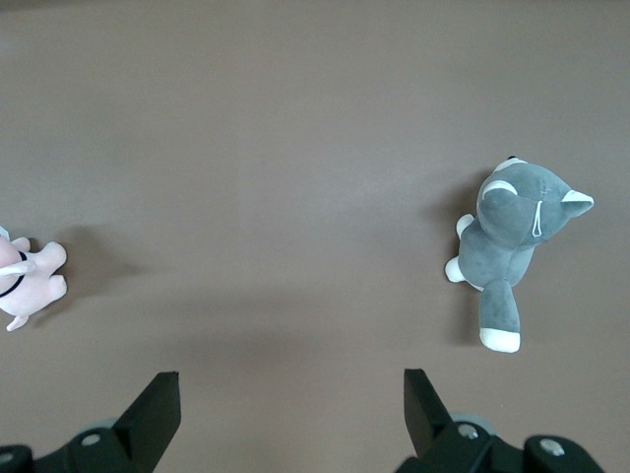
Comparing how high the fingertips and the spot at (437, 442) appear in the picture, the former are higher.
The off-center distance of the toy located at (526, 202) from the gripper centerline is 28 centimetres to the right.
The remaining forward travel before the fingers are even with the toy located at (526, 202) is 32 centimetres.
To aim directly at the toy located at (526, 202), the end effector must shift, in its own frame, up.
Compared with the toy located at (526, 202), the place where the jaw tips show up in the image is lower.
